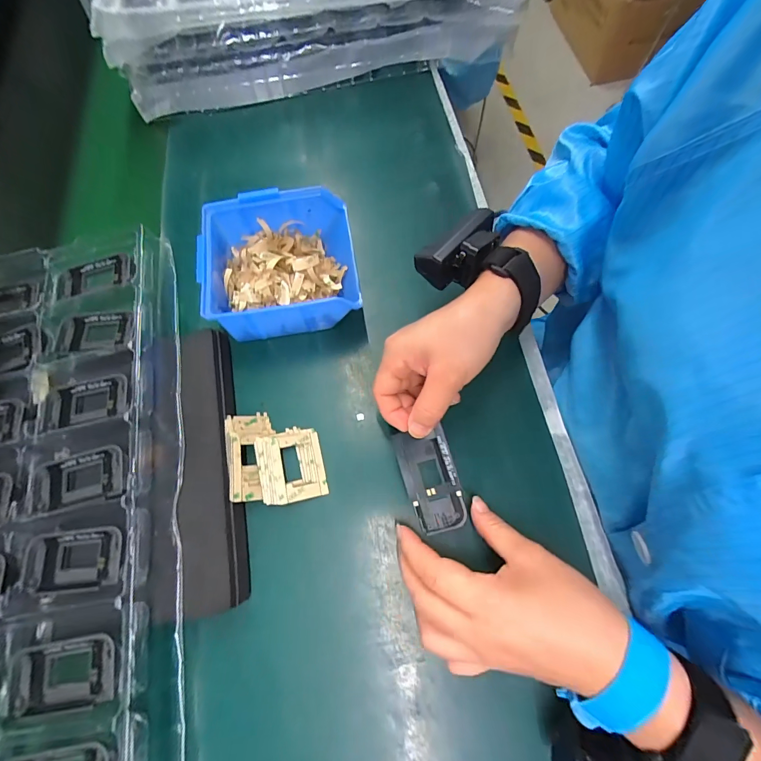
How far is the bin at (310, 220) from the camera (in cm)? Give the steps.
Edge pixels: (196, 263), (355, 263)
Actual size ≈ 15.4 cm
Size in pixels = 355 − 196 = 159 px
Focal length ≈ 370 px
Depth = focal length × actual size ÷ size in pixels = 370 × 15.4 ÷ 159 = 35.8 cm
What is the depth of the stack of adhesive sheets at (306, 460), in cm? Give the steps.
Edge pixels: (285, 429), (300, 502)
Actual size ≈ 6.2 cm
Size in pixels = √((300 − 285)² + (502 − 429)²) = 75 px
Depth = focal length × actual size ÷ size in pixels = 370 × 6.2 ÷ 75 = 30.6 cm
